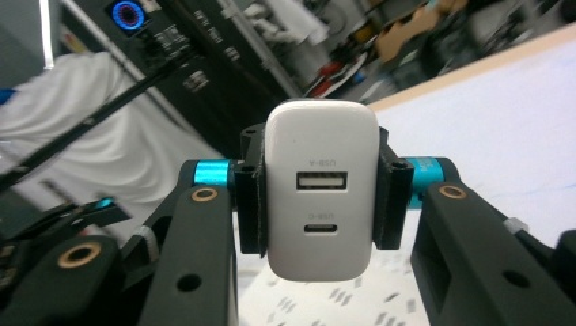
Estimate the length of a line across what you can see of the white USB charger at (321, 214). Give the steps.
Physical size ≈ 5.6 cm
Edge pixels: (321, 101), (321, 280)
Apparent size = 280 − 101 = 179 px
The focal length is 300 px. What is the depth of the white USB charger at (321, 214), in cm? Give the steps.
Depth = focal length × physical size / apparent size = 300 × 5.6 / 179 = 9.4 cm
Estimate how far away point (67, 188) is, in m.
1.54
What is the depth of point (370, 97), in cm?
198.2
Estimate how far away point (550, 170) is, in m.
0.20
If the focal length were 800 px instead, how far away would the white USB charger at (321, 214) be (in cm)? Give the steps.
Depth = focal length × physical size / apparent size = 800 × 5.6 / 179 = 25.0 cm
